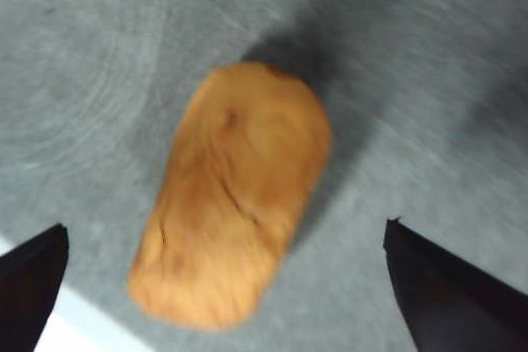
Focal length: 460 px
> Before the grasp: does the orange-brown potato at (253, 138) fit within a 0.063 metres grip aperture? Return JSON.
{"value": true}
